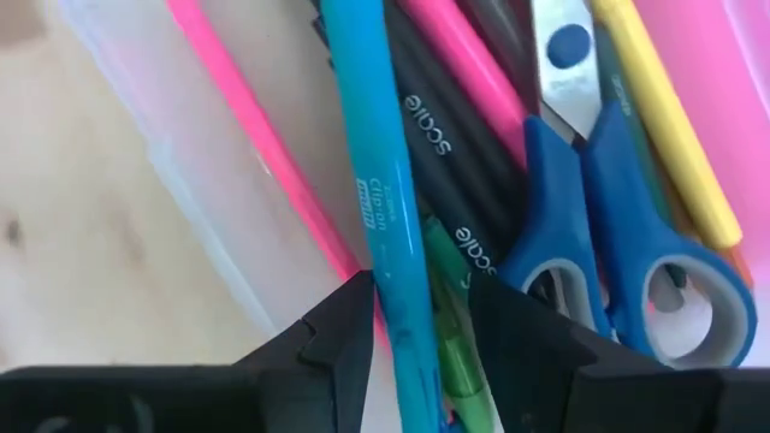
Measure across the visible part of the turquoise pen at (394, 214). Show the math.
Actual size ≈ 1.3 cm
Edges: (362, 220), (417, 210)
Size in pixels = √((417 − 362)² + (220 − 210)²) = 56 px
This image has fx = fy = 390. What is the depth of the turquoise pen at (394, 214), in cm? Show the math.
Distance = focal length × actual size ÷ size in pixels = 390 × 1.3 ÷ 56 = 9.1 cm
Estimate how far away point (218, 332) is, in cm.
12.6
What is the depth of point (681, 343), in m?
0.13
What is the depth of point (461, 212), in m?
0.11
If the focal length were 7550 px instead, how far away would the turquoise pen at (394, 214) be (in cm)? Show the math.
Distance = focal length × actual size ÷ size in pixels = 7550 × 1.3 ÷ 56 = 175.3 cm
